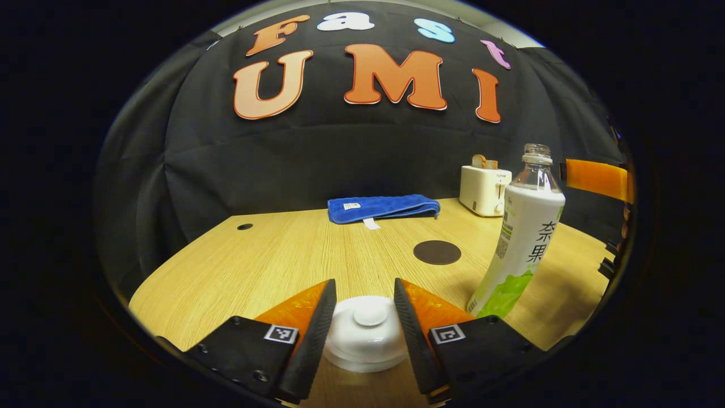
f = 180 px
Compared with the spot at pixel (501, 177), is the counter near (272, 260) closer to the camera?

yes

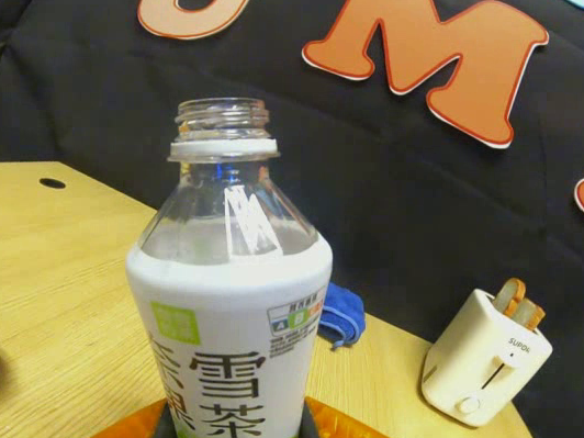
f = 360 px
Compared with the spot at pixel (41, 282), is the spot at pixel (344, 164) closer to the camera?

no

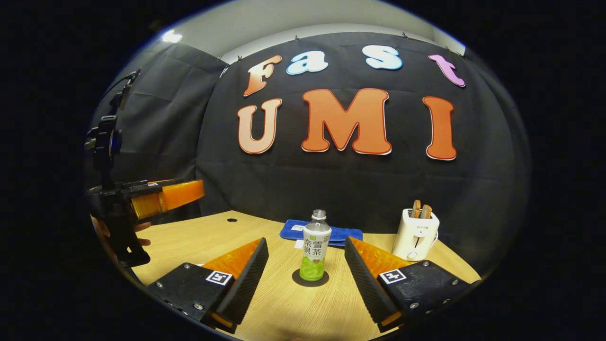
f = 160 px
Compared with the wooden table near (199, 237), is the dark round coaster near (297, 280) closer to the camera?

yes

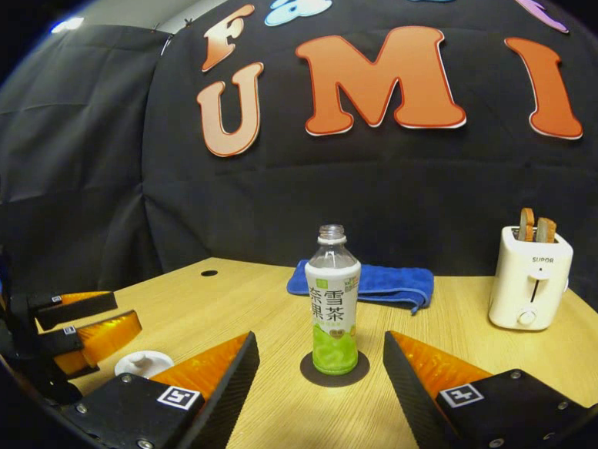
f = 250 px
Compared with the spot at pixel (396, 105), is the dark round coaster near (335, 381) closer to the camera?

yes

